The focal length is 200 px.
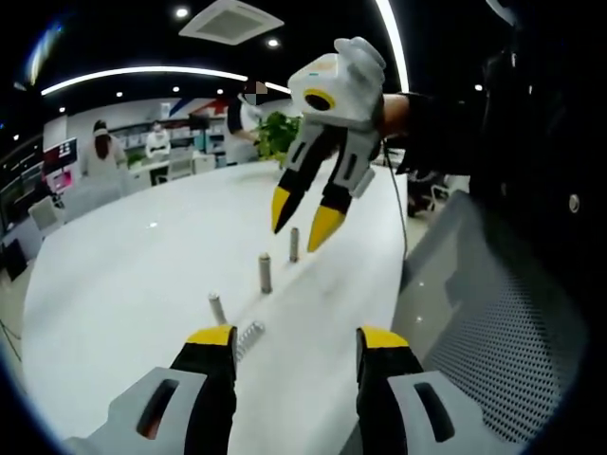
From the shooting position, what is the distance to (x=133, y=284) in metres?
0.239

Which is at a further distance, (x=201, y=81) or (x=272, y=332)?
(x=201, y=81)

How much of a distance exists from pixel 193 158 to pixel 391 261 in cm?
309.3

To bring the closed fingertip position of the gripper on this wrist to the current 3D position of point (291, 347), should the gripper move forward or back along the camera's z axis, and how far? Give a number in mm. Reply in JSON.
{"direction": "forward", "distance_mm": 77}

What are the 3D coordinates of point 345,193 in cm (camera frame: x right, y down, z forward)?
(3.9, -3.7, 17.6)

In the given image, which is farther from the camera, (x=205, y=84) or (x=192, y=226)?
(x=205, y=84)

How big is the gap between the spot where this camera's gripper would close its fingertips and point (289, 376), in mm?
92

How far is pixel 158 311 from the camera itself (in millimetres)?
207

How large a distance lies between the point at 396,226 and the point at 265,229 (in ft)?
1.114

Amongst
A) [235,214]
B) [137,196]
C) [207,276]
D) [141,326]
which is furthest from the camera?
[137,196]

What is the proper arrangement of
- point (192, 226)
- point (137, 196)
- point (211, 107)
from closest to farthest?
1. point (192, 226)
2. point (137, 196)
3. point (211, 107)

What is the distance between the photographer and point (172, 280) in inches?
10.51

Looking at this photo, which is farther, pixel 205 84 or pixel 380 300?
pixel 205 84

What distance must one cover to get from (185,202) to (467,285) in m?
0.771

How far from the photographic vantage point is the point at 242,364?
0.167 m

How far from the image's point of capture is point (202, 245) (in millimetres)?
370

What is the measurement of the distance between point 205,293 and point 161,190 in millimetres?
854

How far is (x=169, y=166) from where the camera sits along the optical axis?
223.5cm

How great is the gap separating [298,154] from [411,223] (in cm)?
275.9

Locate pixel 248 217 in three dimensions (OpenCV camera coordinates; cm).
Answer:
(-14.0, -4.4, 50.5)

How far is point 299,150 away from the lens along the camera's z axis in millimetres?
195

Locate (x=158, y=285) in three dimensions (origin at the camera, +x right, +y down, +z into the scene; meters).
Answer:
(-0.226, 0.081, 0.251)

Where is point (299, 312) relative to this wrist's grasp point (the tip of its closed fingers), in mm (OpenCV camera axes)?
(-7, 39, 124)

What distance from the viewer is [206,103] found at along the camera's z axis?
3.846 meters

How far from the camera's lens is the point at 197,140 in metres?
3.642

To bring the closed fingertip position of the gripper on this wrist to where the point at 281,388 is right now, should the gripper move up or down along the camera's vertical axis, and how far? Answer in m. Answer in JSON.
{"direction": "down", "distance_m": 0.086}

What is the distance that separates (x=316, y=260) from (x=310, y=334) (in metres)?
0.152
